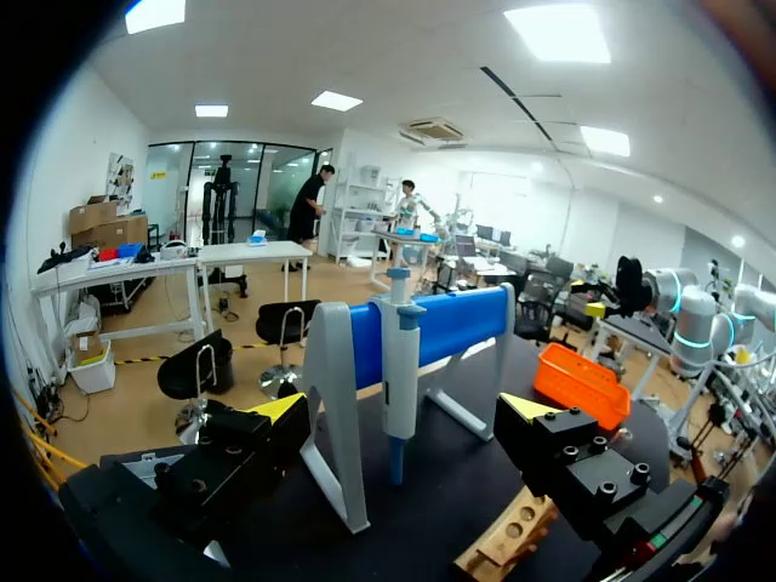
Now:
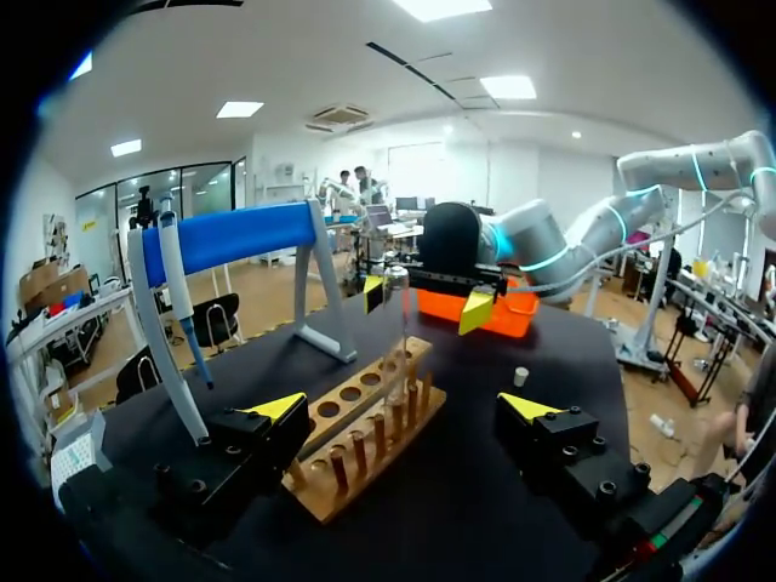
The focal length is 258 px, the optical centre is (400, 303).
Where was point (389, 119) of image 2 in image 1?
[483, 145]
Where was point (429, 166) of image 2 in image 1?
[511, 199]
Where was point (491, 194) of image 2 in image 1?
[566, 241]
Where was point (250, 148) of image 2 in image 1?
[338, 142]
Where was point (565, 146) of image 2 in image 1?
[645, 207]
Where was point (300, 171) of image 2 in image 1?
[384, 176]
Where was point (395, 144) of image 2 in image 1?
[481, 170]
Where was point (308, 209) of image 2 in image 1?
[505, 299]
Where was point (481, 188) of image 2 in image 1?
[558, 232]
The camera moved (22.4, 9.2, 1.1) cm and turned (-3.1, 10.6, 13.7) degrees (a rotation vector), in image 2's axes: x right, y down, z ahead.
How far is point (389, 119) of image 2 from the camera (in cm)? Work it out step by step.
Match in image 1: (483, 145)
Lens distortion: too large to triangulate
Depth ≈ 368.3 cm
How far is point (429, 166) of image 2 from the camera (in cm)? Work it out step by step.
Match in image 1: (511, 199)
Lens distortion: too large to triangulate
Depth ≈ 529.8 cm
